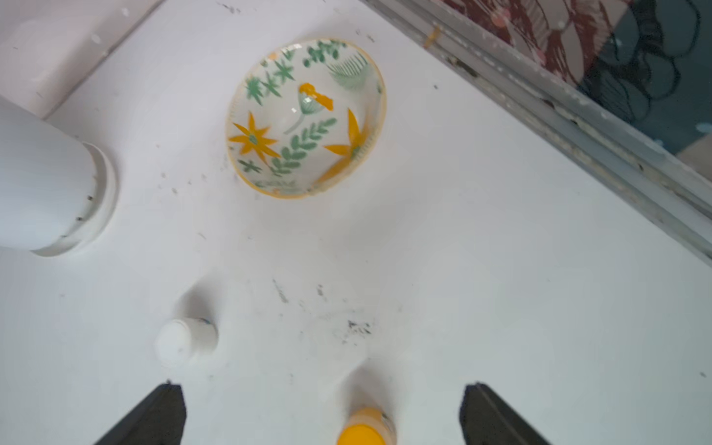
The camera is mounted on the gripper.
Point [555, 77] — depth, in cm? about 30.9 cm
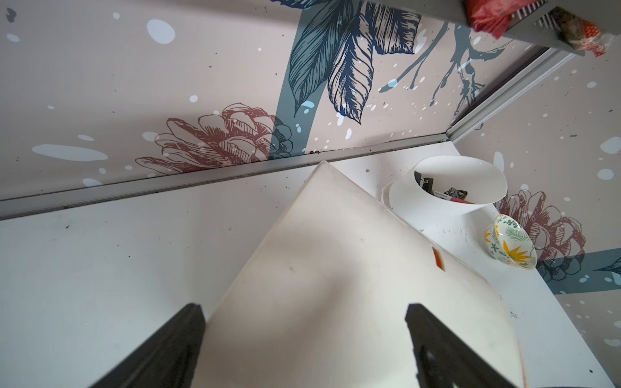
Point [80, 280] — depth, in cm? about 26.6 cm
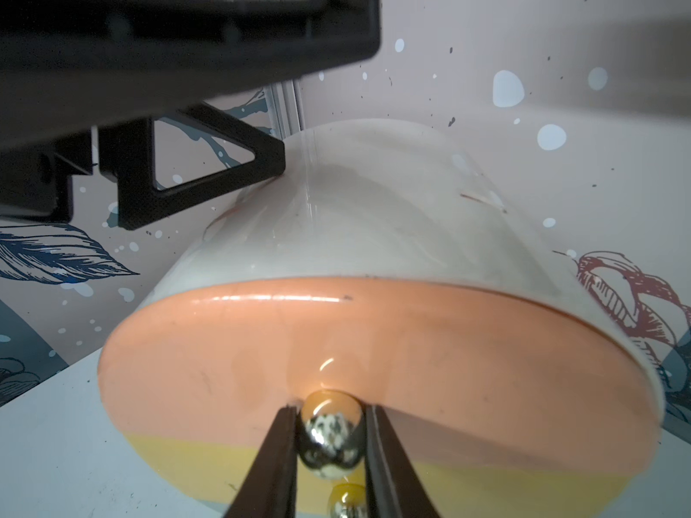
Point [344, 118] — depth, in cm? about 45.6 cm
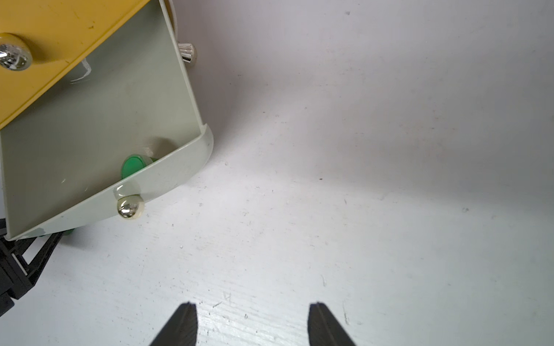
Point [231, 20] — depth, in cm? about 27.6 cm
